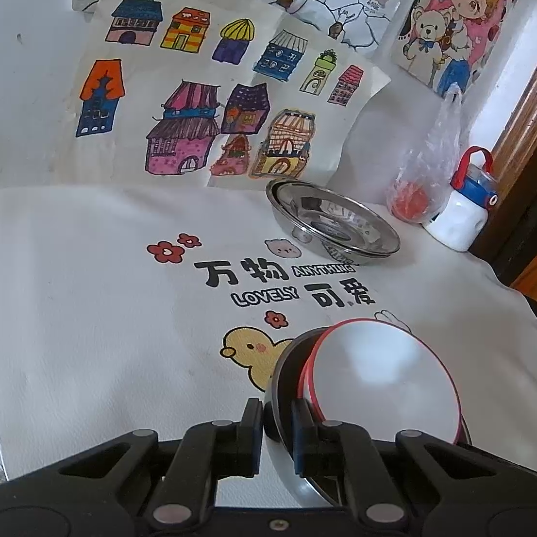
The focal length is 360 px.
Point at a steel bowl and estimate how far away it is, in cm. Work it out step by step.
Pixel: (325, 220)
Endpoints: (267, 196), (394, 252)
Apparent size = √((394 - 267)² + (252 - 196)²) = 139 px
Real size ≈ 15.7 cm
Distance = focal length · real size / apparent size = 360 · 15.7 / 139 = 40.7 cm
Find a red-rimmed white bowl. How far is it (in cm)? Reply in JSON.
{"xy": [368, 374], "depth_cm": 19.2}
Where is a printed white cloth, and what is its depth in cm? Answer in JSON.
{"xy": [133, 308], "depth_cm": 23.6}
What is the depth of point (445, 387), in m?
0.185
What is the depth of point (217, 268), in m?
0.304
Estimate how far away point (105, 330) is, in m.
0.213
